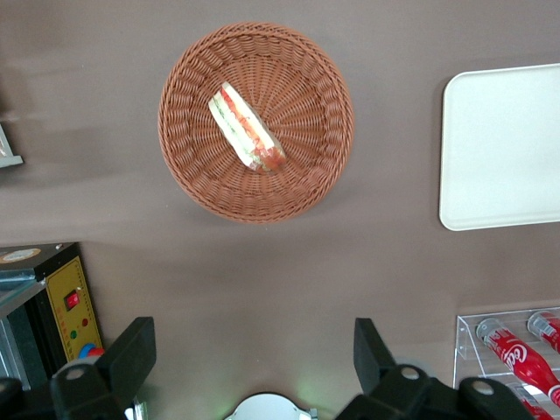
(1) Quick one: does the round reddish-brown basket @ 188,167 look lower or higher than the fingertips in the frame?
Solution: Higher
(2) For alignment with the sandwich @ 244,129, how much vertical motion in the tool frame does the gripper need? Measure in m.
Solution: Up: 0.117 m
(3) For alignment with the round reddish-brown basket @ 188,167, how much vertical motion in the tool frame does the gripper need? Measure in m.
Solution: Up: 0.063 m
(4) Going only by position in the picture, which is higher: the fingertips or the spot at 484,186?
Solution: The spot at 484,186
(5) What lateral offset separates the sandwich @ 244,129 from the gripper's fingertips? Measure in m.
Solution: Left: 0.038 m
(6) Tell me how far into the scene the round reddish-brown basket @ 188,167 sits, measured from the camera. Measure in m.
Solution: 0.543 m
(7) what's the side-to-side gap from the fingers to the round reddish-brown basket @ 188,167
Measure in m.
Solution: Left: 0.136 m
